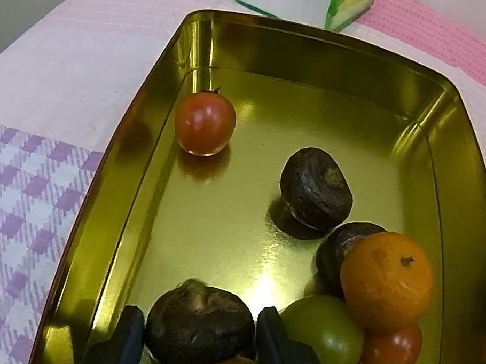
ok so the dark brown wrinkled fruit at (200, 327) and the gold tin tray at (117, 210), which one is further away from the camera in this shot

the gold tin tray

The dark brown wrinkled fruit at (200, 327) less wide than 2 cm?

no

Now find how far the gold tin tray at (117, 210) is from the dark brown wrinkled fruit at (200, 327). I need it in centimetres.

6.6 cm

